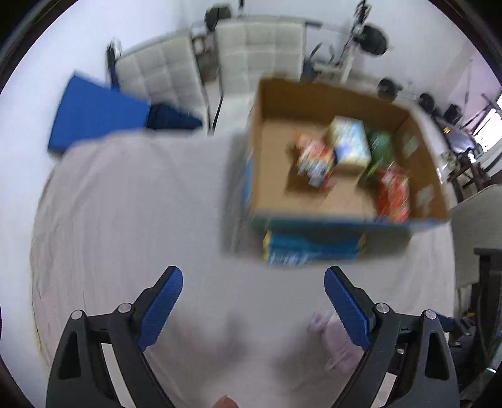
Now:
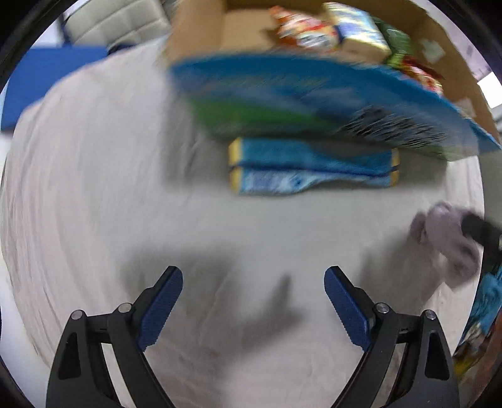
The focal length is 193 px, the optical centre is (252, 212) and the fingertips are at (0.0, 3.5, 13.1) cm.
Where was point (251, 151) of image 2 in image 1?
[275, 239]
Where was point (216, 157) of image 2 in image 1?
[258, 239]
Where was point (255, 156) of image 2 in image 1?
[277, 241]
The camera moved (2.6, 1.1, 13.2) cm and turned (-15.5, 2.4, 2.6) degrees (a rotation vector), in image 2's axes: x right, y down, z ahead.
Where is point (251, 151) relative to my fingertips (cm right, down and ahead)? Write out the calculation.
Match in image 1: (275, 239)
Lens distortion: too large to triangulate
Depth by eye ≈ 15.4 cm
Right of the camera = (x − centre x) × depth / focal length = (251 − 252) × 15.4 / 193 = -0.1 cm
Down from the camera = (y − centre y) × depth / focal length = (151 − 212) × 15.4 / 193 = -4.9 cm
Offset = (right, down, depth) − fingertips = (-0.1, -4.9, 15.4) − (0.0, 3.5, 13.1) = (-0.1, -8.4, 2.3) cm
Between the fingers? no
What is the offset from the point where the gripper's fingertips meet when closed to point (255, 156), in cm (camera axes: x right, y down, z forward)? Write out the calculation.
Match in image 1: (277, 241)
Lens distortion: too large to triangulate
Depth by eye ≈ 15.4 cm
Right of the camera = (x − centre x) × depth / focal length = (255 − 252) × 15.4 / 193 = 0.2 cm
Down from the camera = (y − centre y) × depth / focal length = (156 − 212) × 15.4 / 193 = -4.5 cm
Offset = (right, down, depth) − fingertips = (0.2, -4.5, 15.4) − (0.0, 3.5, 13.1) = (0.2, -8.0, 2.3) cm
Between the fingers? no
